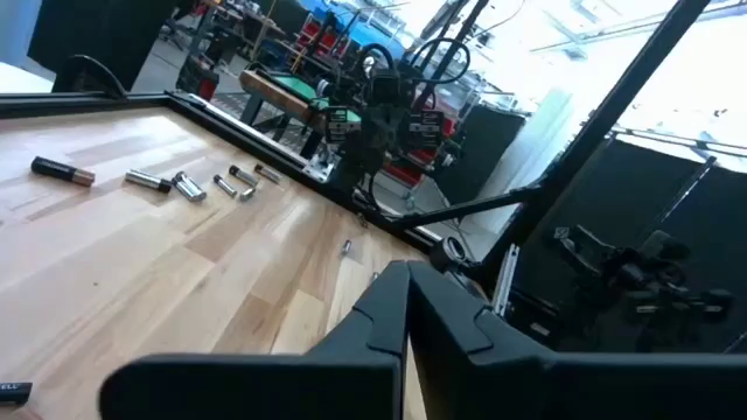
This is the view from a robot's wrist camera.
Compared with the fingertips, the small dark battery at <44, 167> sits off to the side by 33.2cm left.
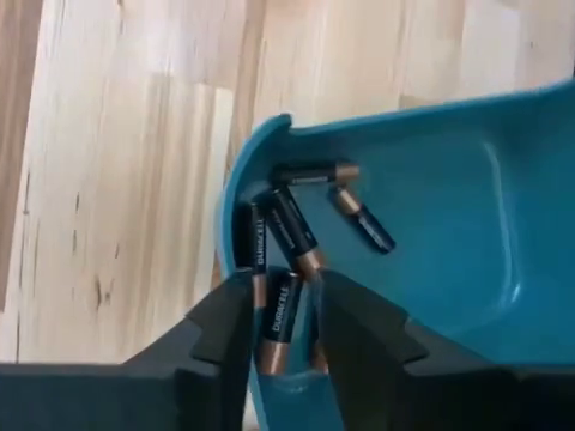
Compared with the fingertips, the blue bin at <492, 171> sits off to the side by 12.9cm right.
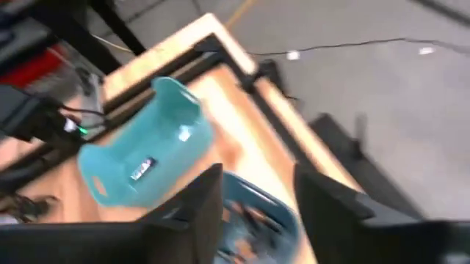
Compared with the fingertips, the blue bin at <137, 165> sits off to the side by 19.9cm left.
